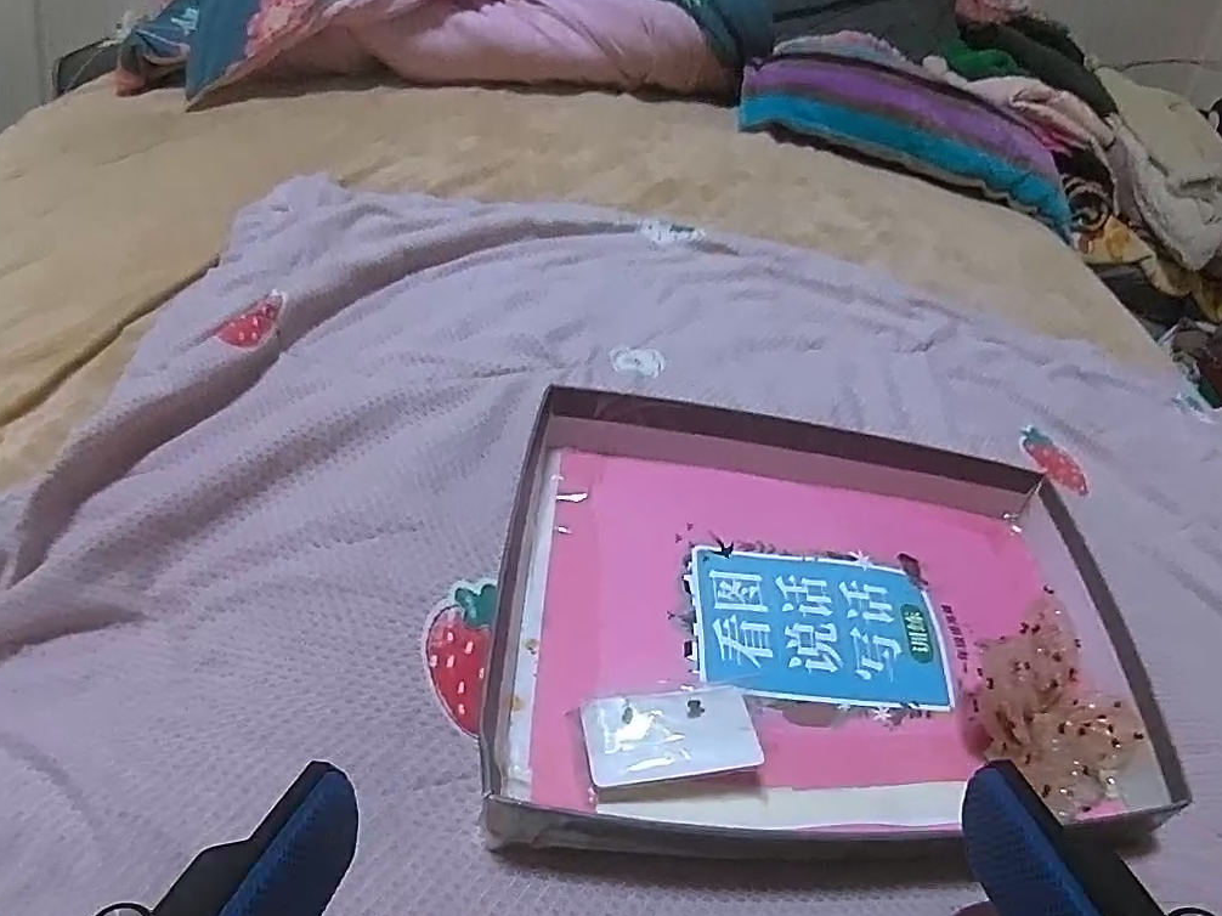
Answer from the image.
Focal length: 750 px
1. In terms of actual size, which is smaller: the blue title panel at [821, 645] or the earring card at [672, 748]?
the earring card
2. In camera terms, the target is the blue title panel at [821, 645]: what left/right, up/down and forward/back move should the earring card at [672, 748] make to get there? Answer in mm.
69 millimeters to the right, 32 millimeters up and 60 millimeters forward
